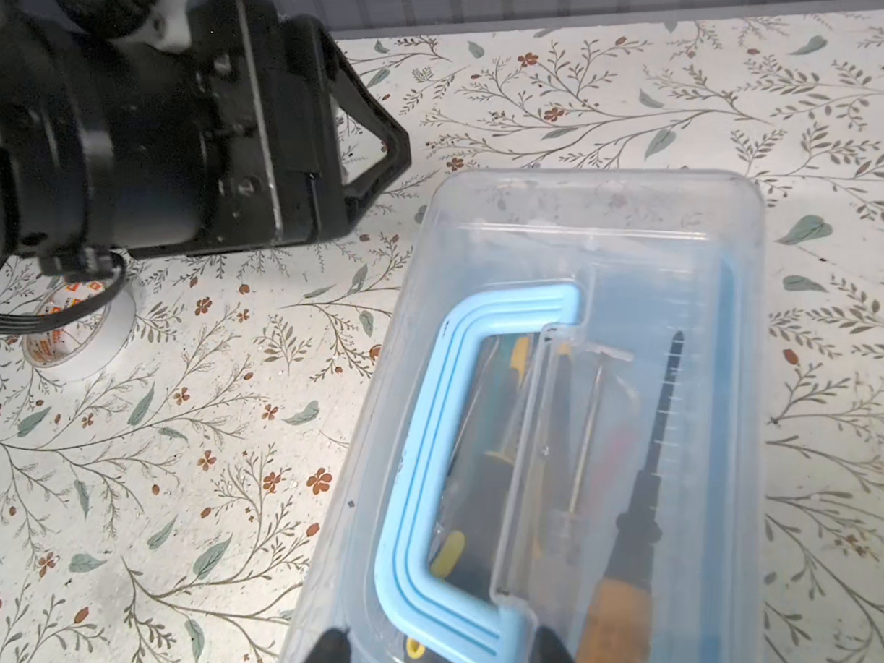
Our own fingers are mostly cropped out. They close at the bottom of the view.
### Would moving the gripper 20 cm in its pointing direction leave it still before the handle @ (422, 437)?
No.

